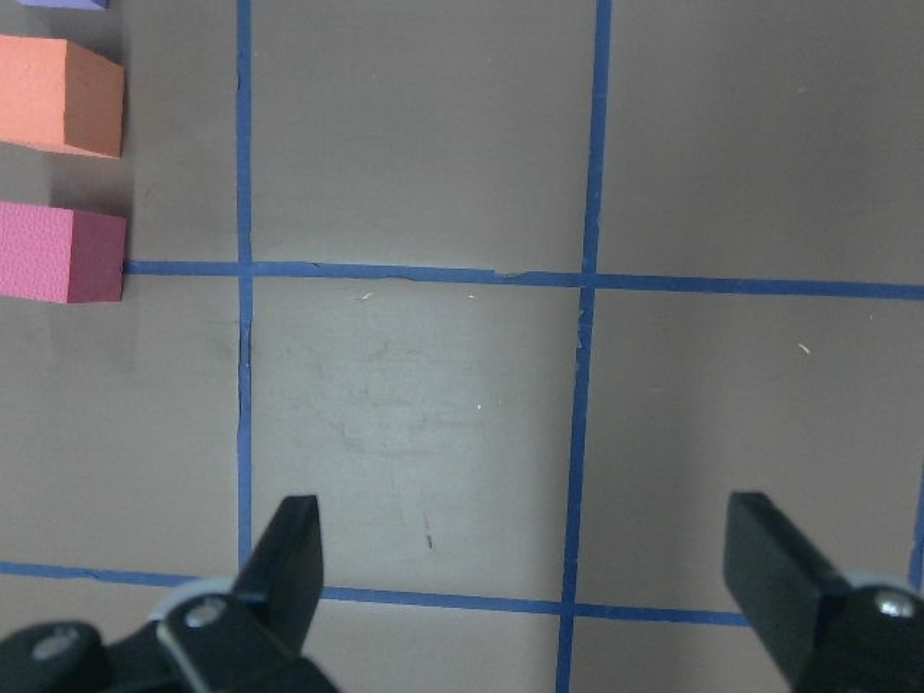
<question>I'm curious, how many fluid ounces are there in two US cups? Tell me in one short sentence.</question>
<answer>Two US cups hold 16 US fluid ounces.</answer>
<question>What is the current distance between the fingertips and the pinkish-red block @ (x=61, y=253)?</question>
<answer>38.8 centimeters</answer>
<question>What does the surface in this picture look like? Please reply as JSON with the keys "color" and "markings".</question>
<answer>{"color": "grey", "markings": "grid of blue lines"}</answer>
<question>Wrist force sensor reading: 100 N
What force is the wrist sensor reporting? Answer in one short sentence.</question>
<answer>The wrist force sensor reads 100 N.</answer>
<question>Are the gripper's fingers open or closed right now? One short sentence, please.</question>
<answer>The gripper is open, with its two fingers spread well apart.</answer>
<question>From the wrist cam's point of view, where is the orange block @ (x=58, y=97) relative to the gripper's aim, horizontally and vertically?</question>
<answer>Left: 27.1 centimeters / up: 13.4 centimeters</answer>
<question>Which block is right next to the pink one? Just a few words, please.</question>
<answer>The orange block</answer>
